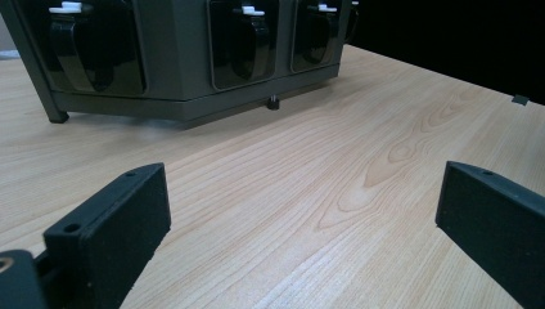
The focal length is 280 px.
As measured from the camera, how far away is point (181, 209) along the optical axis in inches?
8.28

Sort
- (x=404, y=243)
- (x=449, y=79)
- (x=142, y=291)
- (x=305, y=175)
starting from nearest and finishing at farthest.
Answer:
(x=142, y=291) → (x=404, y=243) → (x=305, y=175) → (x=449, y=79)

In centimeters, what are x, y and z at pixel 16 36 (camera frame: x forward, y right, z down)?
(23.9, -22.1, -10.2)

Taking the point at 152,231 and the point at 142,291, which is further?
the point at 142,291

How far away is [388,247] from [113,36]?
0.27 meters

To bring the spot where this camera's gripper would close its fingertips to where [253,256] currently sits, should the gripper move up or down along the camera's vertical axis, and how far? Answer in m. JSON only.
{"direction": "down", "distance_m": 0.059}

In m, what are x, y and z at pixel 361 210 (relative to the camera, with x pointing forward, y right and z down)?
(0.228, 0.073, 0.045)

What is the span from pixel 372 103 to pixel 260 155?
224 millimetres

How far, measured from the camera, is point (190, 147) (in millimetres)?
277

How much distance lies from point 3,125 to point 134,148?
0.14m

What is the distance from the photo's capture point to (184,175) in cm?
24.1

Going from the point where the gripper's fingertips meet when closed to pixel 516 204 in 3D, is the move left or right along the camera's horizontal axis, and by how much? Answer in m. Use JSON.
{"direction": "right", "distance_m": 0.051}

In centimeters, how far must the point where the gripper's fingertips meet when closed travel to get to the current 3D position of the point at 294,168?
15.3

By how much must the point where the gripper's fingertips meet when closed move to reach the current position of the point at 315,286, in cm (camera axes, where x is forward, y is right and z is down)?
(5.7, 1.7, 7.3)

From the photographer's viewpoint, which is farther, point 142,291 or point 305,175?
point 305,175

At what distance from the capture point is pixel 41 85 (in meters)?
0.26

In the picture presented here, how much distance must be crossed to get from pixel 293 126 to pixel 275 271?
0.19m

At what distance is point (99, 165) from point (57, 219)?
0.207 feet

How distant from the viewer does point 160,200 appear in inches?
3.40

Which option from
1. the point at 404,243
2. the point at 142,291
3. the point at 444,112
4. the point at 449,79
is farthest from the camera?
the point at 449,79

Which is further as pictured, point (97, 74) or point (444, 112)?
point (444, 112)

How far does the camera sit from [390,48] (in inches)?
32.62

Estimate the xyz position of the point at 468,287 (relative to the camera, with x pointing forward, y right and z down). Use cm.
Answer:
(18.0, 12.7, 8.6)

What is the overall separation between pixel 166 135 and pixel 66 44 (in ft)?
0.37

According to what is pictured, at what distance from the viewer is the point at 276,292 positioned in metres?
0.16

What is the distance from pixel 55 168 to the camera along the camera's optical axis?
23.2 cm

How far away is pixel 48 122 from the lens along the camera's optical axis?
0.938 feet
